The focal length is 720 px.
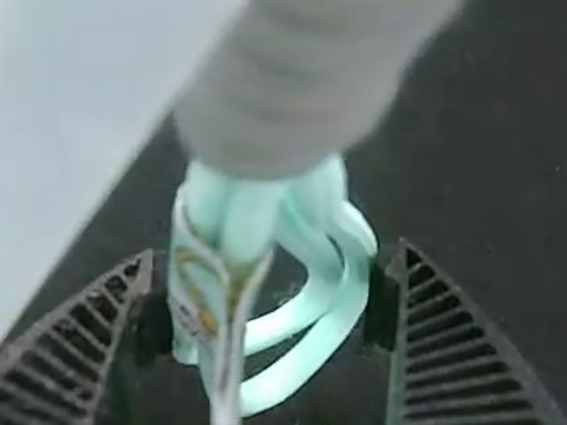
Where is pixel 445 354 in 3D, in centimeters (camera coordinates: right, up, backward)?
(2.2, -2.0, -10.4)

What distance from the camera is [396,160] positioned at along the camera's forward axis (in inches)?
10.03

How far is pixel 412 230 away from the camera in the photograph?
0.244 metres

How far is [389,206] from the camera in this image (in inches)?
9.68

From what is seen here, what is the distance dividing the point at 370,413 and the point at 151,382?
63 mm

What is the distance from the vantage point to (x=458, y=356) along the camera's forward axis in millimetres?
103

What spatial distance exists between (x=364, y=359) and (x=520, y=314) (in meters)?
0.058

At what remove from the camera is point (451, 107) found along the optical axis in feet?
0.892

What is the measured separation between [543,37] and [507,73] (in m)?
0.029

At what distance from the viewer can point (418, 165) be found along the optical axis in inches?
10.09

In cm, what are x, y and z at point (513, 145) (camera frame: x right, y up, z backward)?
(8.4, 2.5, -27.1)

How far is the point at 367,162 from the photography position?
0.825ft

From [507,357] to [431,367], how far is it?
0.034ft

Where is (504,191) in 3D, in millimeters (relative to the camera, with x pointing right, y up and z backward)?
(77, 8, -261)

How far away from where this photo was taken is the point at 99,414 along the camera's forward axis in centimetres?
9.2

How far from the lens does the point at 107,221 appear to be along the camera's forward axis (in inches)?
8.49
